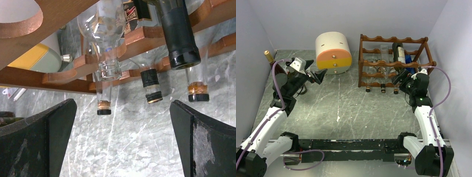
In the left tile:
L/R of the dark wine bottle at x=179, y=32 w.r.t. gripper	right
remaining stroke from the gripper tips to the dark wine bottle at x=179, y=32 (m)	0.06
